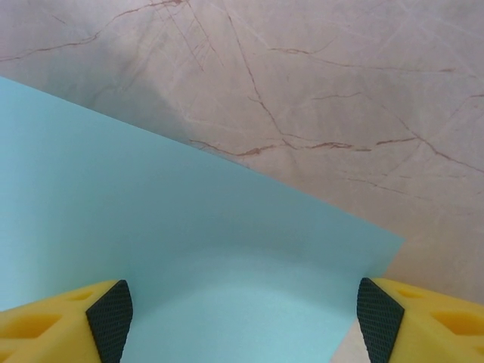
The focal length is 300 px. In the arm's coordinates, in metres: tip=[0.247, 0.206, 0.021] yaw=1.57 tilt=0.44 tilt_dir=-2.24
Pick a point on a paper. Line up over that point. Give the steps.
Paper: pixel (151, 227)
Where the gripper would land: (243, 293)
Gap right in the picture: about -0.030 m
Gap up in the picture: about 0.020 m
Picture right, in the arm's axes = (cos(yaw), sin(yaw)) = (cos(1.57), sin(1.57)) = (0.001, 1.000)
Picture up, in the arm's axes = (-sin(yaw), cos(yaw)) = (-1.000, 0.001)
Move = gap right * picture right + gap up * picture up = -0.030 * (0.001, 1.000) + 0.020 * (-1.000, 0.001) = (-0.020, -0.030) m
New position = tip + move = (0.247, 0.206) + (-0.020, -0.030) = (0.227, 0.176) m
Distance to move = sqrt((-0.020)^2 + (-0.030)^2) = 0.036 m
Lined up to begin with (within 0.02 m)? 0.036 >= 0.02, so no
